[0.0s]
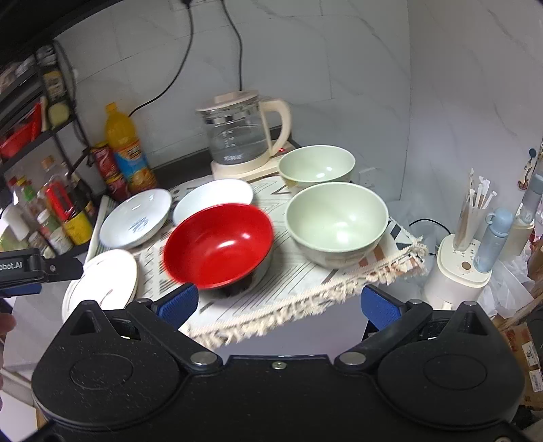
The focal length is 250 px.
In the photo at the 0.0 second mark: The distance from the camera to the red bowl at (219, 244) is 15.9 inches.
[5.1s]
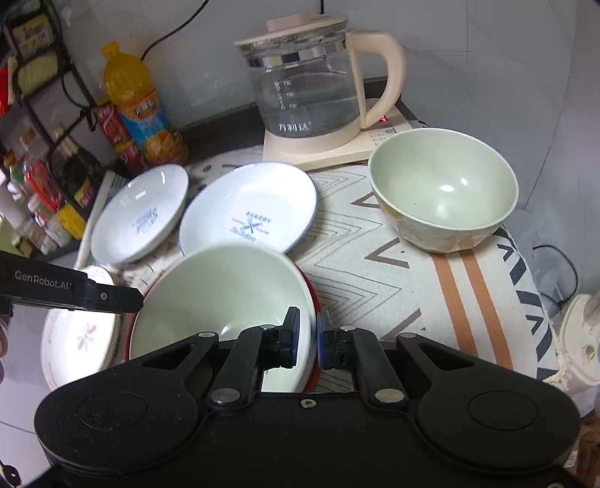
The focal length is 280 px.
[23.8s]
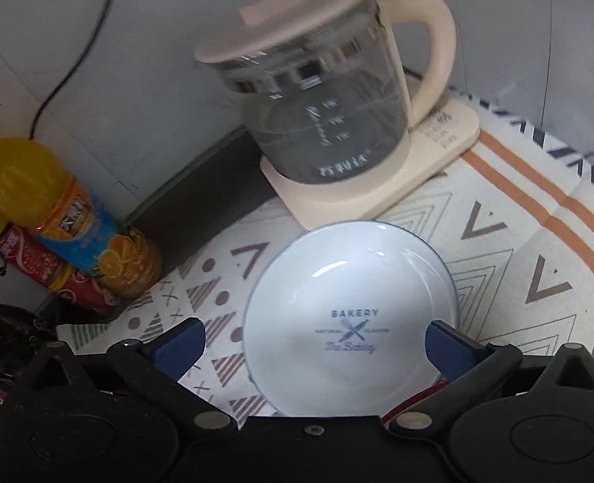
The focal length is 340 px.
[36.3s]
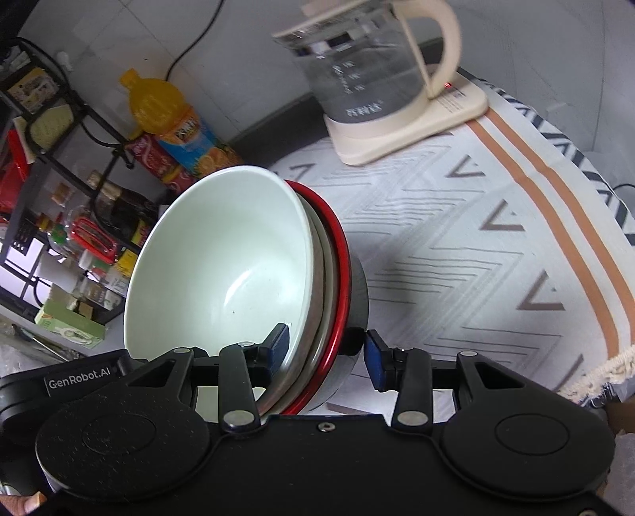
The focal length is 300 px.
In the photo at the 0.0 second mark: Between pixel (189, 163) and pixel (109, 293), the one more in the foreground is pixel (109, 293).
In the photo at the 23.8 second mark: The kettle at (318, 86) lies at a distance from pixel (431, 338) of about 6.9 inches.
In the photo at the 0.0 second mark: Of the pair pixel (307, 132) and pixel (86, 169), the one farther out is pixel (307, 132).
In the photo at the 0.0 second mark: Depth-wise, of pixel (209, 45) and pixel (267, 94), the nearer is pixel (209, 45).
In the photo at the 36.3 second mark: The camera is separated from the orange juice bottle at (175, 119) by 14.1 inches.
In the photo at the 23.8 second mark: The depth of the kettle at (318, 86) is 8.5 inches.
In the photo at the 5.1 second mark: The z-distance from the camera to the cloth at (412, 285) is 9.8 inches.
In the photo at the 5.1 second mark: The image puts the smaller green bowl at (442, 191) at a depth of 11.6 inches.
